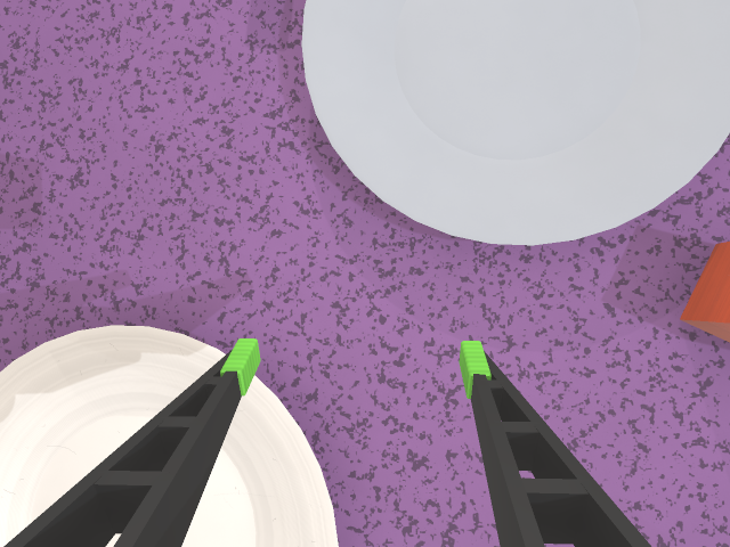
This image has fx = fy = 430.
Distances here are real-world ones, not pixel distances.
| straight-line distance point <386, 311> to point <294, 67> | 162mm |
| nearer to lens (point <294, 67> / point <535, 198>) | point <535, 198> |
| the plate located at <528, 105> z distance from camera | 246mm |
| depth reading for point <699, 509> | 223mm |
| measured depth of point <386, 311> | 254mm |
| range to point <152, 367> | 258mm |
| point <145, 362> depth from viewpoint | 258mm |
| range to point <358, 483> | 250mm |
